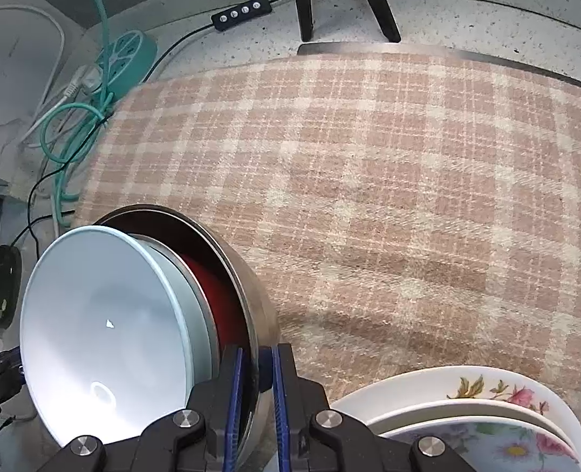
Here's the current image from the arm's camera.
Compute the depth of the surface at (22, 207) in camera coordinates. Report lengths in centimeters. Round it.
Approximately 40 cm
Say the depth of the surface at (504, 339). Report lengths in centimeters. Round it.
Approximately 15 cm
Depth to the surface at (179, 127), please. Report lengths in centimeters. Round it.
Approximately 27 cm
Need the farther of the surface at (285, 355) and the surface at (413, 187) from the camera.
The surface at (413, 187)
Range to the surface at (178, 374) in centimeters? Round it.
Approximately 12 cm
